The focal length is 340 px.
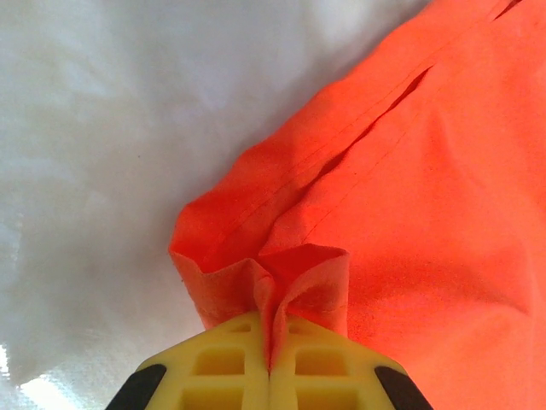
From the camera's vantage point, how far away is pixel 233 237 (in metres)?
0.112

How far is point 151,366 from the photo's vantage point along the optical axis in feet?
0.208

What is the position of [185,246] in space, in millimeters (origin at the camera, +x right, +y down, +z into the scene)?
(-25, 12, 105)

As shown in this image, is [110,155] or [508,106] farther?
[508,106]

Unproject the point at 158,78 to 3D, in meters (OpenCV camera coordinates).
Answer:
(-0.033, -0.039, 0.100)

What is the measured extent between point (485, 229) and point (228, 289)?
13.6cm

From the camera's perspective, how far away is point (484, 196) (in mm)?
161

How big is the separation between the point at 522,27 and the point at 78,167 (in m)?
0.199

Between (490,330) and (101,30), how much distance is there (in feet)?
0.671

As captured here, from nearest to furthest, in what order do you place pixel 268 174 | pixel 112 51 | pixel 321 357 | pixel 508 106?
pixel 321 357 < pixel 112 51 < pixel 268 174 < pixel 508 106

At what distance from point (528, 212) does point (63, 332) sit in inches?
8.59

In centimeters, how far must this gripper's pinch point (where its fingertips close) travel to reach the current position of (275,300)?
1.6

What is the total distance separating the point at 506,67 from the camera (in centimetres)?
15.9

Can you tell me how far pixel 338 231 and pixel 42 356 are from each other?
0.104 metres

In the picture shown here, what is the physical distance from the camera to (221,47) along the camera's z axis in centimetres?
10.8

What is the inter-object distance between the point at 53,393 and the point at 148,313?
0.034m

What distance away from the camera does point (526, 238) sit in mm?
179

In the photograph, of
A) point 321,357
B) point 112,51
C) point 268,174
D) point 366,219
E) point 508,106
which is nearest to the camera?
point 321,357

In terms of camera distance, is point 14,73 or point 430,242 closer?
point 14,73

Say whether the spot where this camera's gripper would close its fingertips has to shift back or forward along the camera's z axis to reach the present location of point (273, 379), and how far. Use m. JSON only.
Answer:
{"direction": "back", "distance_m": 0.034}

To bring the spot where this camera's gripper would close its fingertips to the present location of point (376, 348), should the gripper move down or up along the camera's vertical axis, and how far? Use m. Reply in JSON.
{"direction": "down", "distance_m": 0.024}

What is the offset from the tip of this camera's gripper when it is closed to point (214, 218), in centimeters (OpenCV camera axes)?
(-1.8, -3.1, 1.5)

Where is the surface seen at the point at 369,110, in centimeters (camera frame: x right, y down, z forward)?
(3.9, -3.7, 12.9)

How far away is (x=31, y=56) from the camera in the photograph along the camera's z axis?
0.085m

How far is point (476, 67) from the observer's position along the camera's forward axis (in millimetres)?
152

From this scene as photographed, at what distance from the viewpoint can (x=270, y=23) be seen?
0.376ft

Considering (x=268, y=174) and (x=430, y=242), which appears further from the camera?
(x=430, y=242)
